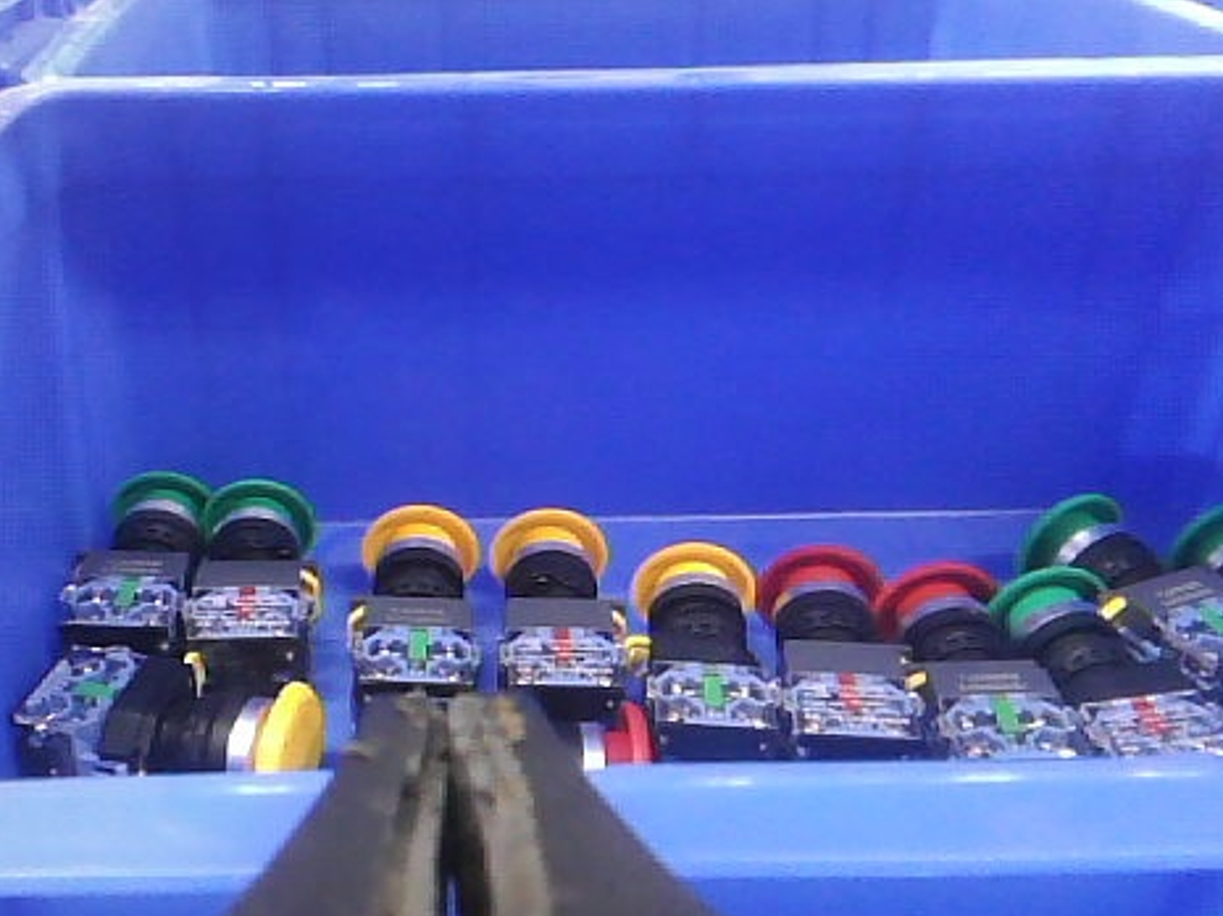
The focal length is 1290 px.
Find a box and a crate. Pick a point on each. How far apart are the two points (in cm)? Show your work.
Box: pixel (369, 6), depth ~ 67.0 cm
Crate: pixel (766, 314), depth ~ 43.1 cm
Gap in the image plane ~ 24.0 cm
Depth gap = 67.0 - 43.1 = 23.9 cm
Straight-line distance = sqrt(gap in the image plane**2 + depth gap**2) = sqrt(24.0**2 + 23.9**2) = 33.9 cm
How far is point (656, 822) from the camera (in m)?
0.149
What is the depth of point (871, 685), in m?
0.351
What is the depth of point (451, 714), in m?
0.117
